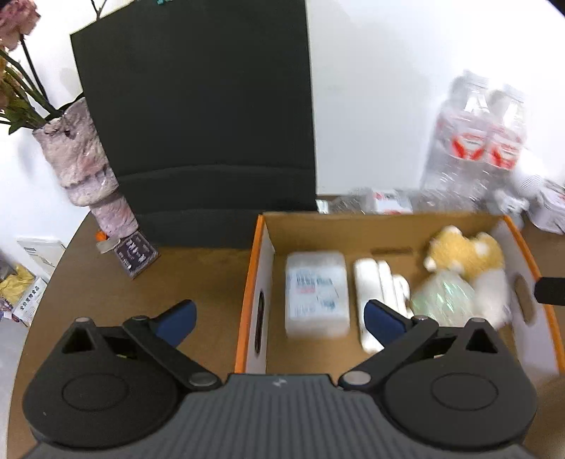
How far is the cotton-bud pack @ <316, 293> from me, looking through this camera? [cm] ~25.2 centimeters
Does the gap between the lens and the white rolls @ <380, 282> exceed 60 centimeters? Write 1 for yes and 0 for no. 0
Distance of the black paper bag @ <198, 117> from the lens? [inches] ~9.0 inches
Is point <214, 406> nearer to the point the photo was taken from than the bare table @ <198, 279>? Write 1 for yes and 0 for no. 1
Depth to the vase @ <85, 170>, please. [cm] ~27.9 centimeters
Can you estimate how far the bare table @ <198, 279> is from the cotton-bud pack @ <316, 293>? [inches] ~6.4 inches
